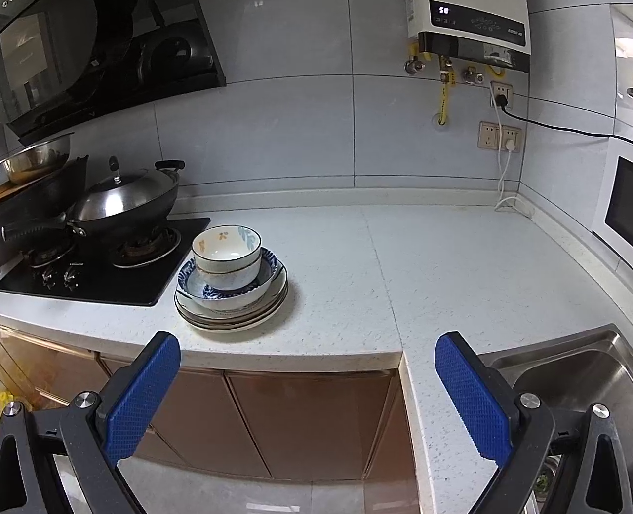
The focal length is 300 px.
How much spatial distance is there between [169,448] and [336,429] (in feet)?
1.832

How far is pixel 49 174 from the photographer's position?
0.534 metres

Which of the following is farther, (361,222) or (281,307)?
(361,222)

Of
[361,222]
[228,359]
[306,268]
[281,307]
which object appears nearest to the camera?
[228,359]

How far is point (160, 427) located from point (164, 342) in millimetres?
780

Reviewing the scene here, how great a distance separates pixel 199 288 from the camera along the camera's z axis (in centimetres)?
49.2

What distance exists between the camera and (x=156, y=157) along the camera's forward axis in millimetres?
813

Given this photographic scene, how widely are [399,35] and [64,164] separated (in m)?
0.993

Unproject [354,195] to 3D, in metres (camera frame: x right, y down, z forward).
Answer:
(0.111, -0.181, 0.879)

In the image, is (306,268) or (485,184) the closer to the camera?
(306,268)

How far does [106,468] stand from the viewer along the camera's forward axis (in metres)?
0.041

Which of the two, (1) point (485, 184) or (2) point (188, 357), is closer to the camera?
(2) point (188, 357)

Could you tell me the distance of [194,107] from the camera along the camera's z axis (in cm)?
74.2

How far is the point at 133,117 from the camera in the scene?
2.425 feet

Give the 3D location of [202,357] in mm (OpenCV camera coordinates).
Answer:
(-177, 159, 437)

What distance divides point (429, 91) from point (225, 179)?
25.58 inches

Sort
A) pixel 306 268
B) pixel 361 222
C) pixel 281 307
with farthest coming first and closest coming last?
pixel 361 222 > pixel 306 268 > pixel 281 307

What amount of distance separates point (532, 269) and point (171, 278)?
802 millimetres

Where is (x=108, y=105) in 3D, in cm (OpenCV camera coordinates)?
(-60.9, -44.6, 66.2)

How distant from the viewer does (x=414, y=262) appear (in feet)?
2.038

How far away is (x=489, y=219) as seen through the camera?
79.1 cm

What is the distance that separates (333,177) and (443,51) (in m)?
0.474

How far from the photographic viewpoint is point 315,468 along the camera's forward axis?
2.433 ft
